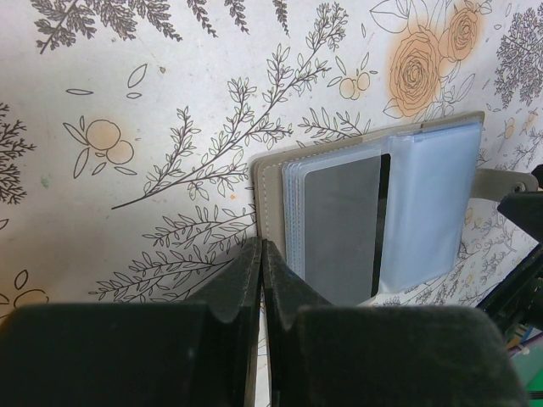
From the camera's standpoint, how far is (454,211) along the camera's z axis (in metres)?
0.203

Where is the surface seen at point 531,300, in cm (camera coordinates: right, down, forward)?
(28.1, 10.0, 34.7)

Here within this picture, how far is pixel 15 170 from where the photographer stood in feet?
0.320

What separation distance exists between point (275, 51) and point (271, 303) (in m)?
0.098

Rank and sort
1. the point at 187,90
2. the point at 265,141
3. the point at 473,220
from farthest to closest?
the point at 473,220, the point at 265,141, the point at 187,90

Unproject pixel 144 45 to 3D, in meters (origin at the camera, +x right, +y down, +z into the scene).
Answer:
(-0.038, -0.051, 0.105)

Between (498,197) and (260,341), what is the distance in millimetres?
203

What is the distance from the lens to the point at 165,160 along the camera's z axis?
0.119m

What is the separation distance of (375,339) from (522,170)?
12.45 inches

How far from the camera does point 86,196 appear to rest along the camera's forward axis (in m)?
0.110

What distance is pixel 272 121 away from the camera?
13.7 centimetres

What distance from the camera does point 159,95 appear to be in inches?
4.40

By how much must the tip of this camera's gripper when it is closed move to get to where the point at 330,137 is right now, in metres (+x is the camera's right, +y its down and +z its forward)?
(0.032, -0.050, 0.006)

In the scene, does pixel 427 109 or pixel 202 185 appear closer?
pixel 202 185

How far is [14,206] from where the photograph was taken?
0.100m

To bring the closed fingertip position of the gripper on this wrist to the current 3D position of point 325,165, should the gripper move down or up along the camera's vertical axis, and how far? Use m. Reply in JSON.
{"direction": "up", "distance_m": 0.036}

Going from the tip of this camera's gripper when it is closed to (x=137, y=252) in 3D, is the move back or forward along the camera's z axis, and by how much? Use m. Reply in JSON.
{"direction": "back", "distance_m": 0.025}

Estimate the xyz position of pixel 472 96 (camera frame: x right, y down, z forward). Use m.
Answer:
(0.128, -0.068, 0.204)

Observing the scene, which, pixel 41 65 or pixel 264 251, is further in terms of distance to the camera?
pixel 264 251

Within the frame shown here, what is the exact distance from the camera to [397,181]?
0.565 ft

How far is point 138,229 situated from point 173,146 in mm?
33

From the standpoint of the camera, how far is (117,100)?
10.6 cm

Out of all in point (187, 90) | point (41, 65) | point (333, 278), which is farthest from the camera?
point (333, 278)

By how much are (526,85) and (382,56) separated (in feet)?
0.498

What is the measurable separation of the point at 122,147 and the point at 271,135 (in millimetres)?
58

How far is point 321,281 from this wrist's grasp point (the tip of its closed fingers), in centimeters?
4.0

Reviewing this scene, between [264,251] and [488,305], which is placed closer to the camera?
[264,251]
